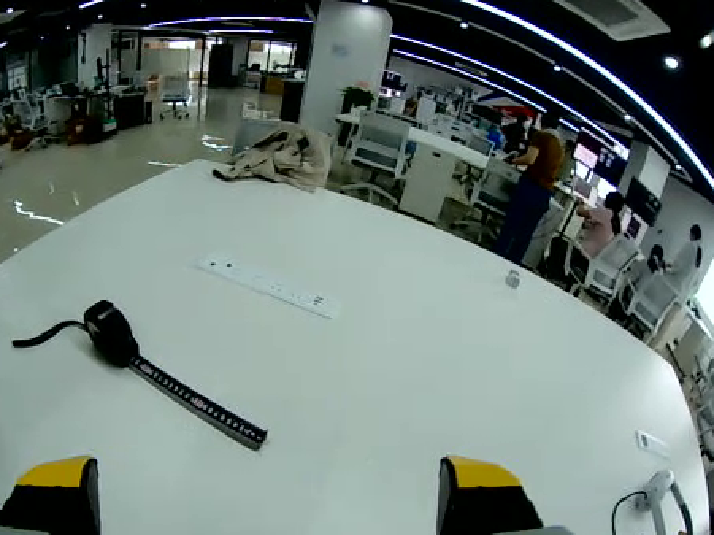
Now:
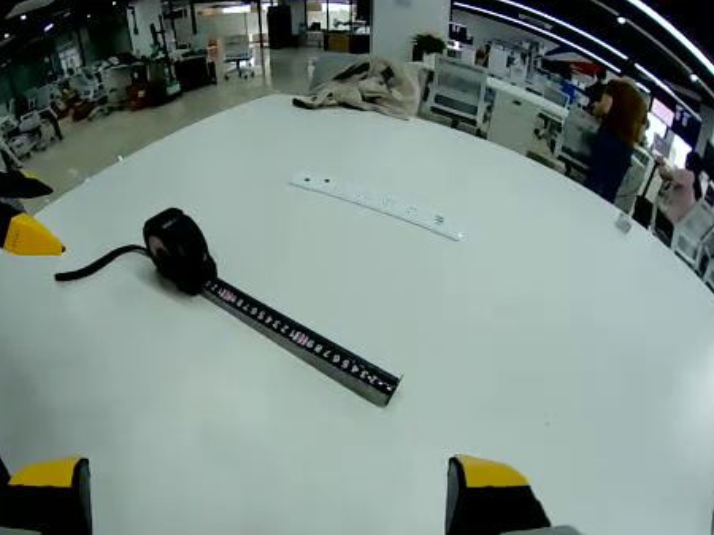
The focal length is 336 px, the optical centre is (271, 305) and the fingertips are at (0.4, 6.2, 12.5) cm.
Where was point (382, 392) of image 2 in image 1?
[254, 440]
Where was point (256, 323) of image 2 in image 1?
[167, 391]
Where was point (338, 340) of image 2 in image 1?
[225, 403]
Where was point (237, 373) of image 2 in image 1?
[154, 427]
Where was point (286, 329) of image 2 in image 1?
[188, 396]
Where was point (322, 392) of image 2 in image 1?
[215, 442]
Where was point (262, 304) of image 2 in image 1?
[171, 376]
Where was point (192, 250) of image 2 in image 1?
[121, 334]
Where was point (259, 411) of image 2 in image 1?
[171, 454]
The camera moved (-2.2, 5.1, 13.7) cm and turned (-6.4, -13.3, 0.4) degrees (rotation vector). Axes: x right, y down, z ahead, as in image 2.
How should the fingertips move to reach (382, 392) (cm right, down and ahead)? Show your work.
Same point in image 1: (254, 440)
Lens distortion: too large to triangulate
Depth ≈ 27.2 cm
Right of the camera ≈ 9.6 cm
Down from the camera ≈ 7.5 cm
Offset = (right, down, depth) - fingertips = (9.6, 7.5, 27.2) - (0.4, 6.2, 12.5) = (9.2, 1.3, 14.7) cm
Is that point where the fingertips would close? no
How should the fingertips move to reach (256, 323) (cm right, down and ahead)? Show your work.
Same point in image 1: (167, 391)
Lens distortion: too large to triangulate
Depth ≈ 33.9 cm
Right of the camera = (x - centre x) · depth / focal length = (256 - 271) · 33.9 / 336 = -1.5 cm
Down from the camera = (y - centre y) · depth / focal length = (323 - 305) · 33.9 / 336 = 1.8 cm
Offset = (right, down, depth) - fingertips = (-1.5, 1.8, 33.9) - (0.4, 6.2, 12.5) = (-1.9, -4.4, 21.4) cm
Is that point where the fingertips would close? no
